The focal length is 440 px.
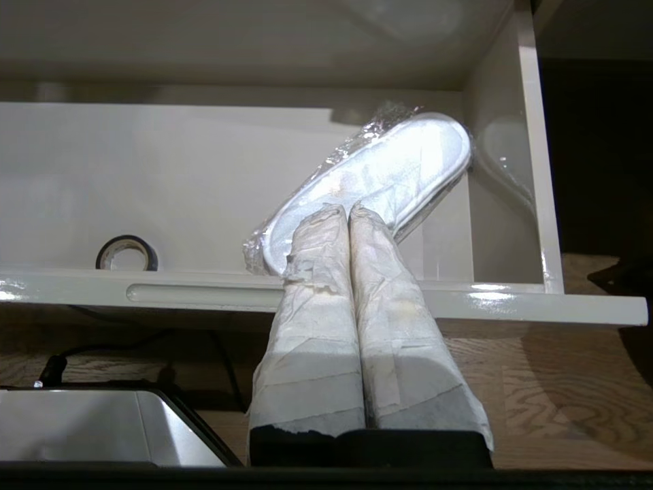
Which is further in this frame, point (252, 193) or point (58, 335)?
point (58, 335)

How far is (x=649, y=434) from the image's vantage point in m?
0.846

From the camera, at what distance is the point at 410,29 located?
0.449m

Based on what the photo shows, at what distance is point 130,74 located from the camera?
531 mm

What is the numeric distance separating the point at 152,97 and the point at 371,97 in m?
0.275

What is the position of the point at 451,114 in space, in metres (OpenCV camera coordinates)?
(0.153, -0.161, 0.549)

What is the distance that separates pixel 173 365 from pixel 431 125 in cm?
64.3

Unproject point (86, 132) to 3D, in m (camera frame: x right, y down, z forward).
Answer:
(-0.296, -0.139, 0.528)

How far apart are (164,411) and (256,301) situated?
1.280 feet

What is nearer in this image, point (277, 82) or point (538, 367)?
point (277, 82)

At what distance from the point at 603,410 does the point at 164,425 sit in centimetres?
79.6

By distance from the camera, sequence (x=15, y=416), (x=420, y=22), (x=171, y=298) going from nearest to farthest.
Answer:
(x=171, y=298), (x=420, y=22), (x=15, y=416)

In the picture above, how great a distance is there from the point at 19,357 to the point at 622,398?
1.170 meters

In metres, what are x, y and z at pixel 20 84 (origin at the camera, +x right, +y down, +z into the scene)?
(-0.391, -0.205, 0.542)

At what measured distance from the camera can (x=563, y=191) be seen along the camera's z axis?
3.140 feet

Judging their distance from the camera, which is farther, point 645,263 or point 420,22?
point 645,263

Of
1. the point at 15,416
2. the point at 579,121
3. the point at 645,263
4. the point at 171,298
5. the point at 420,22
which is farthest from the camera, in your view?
the point at 579,121

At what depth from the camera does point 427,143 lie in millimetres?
498

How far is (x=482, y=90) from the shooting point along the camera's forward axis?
0.487 metres

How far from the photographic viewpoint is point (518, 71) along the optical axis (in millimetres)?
402

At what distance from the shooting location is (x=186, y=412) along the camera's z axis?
1.955 ft

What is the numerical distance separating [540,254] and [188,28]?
403 millimetres

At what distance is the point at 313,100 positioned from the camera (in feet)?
1.804
